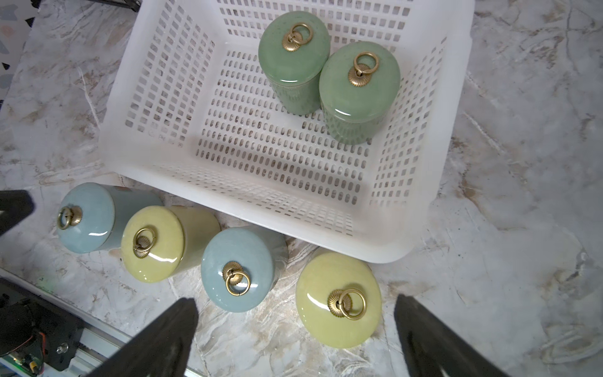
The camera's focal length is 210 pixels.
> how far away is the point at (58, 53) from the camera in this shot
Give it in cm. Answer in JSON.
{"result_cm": 40.5}
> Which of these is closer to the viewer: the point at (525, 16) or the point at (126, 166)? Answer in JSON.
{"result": "point at (126, 166)"}
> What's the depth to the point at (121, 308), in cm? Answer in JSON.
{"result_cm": 32.6}
